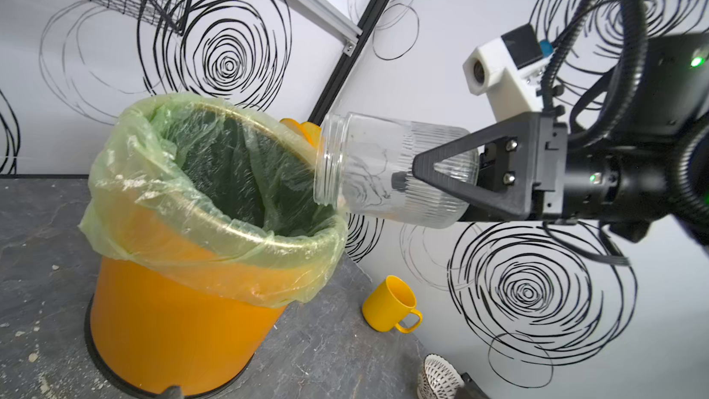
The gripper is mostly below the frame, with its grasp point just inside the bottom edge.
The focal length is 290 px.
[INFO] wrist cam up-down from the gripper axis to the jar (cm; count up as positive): 3
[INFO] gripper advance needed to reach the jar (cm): 16
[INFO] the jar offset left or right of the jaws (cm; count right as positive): 5
